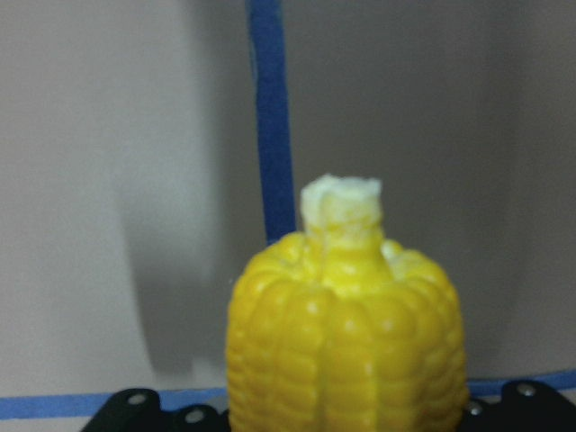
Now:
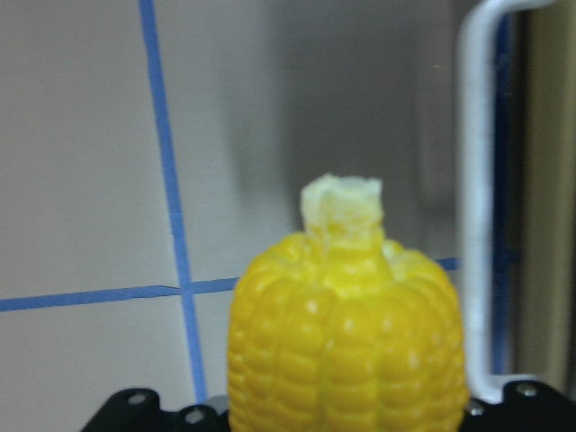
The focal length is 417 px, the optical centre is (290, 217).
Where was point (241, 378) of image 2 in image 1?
moved
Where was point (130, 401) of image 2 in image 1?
on the gripper
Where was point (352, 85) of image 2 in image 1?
out of view
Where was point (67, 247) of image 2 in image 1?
[32, 304]
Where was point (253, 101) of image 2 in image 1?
out of view
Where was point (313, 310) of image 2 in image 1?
moved
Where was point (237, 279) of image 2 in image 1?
hidden
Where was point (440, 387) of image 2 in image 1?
moved
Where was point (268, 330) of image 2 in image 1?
moved
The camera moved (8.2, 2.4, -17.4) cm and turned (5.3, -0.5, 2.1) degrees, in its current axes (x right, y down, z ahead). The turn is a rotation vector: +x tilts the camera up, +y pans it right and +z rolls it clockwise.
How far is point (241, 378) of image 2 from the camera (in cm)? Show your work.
Match in image 1: it moved, so can't triangulate
Depth ≈ 10.1 cm
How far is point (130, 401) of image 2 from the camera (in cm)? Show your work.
Match in image 1: it moves with the camera, so can't triangulate
Depth ≈ 11.1 cm
